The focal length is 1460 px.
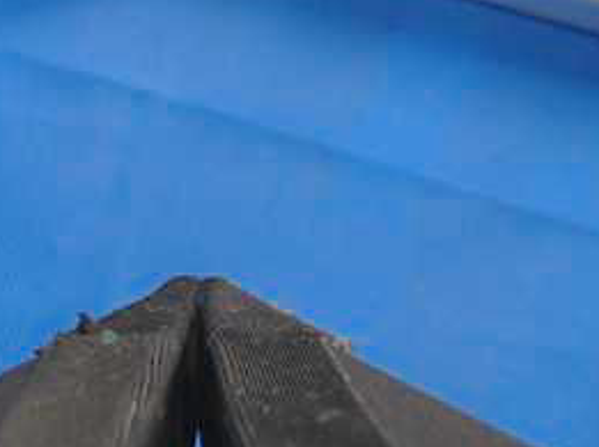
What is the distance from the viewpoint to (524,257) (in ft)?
0.958

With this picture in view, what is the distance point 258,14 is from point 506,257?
0.272ft

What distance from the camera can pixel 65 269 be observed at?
27.7cm

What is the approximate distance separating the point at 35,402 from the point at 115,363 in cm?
1.2

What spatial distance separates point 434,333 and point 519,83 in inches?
2.87

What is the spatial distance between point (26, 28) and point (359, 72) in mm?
74

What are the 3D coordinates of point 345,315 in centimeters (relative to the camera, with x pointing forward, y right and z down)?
(27.8, 0.9, 1.7)

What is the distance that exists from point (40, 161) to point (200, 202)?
3.4 cm

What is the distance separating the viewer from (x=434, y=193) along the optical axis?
0.300 meters

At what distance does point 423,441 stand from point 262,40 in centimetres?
24.3

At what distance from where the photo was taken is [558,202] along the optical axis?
303 millimetres

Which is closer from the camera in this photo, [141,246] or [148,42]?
[141,246]

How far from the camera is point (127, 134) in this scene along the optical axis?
11.87 inches

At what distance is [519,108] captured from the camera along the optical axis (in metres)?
0.319

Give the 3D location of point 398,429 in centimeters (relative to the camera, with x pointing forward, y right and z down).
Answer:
(9.1, 0.6, 1.3)

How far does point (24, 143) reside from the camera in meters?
0.297

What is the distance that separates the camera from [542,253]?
0.293 m

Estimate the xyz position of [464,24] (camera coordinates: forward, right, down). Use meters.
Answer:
(0.336, 0.037, -0.045)

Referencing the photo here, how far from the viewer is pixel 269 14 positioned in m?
0.331
